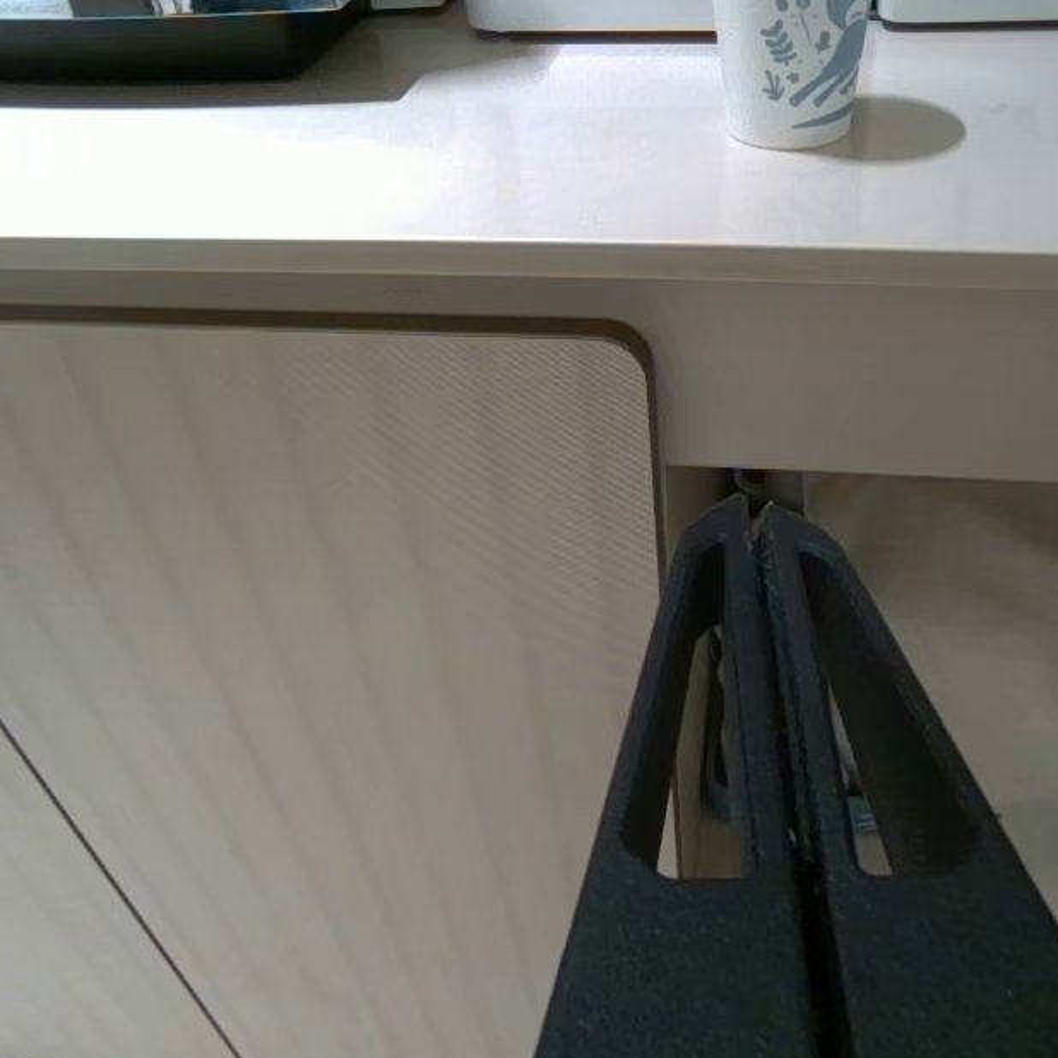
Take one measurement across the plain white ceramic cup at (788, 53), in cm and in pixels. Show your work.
Real size ≈ 5.6 cm
Opposite edges: (719, 53), (861, 53)
Apparent size = 861 - 719 = 142 px
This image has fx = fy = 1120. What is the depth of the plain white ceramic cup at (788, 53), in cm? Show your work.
Depth = focal length · real size / apparent size = 1120 · 5.6 / 142 = 44.2 cm
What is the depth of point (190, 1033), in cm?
94.8
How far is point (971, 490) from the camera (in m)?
0.725
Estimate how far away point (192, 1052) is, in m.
0.977
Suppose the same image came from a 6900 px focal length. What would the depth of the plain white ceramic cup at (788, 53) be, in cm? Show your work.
Depth = focal length · real size / apparent size = 6900 · 5.6 / 142 = 272.1 cm
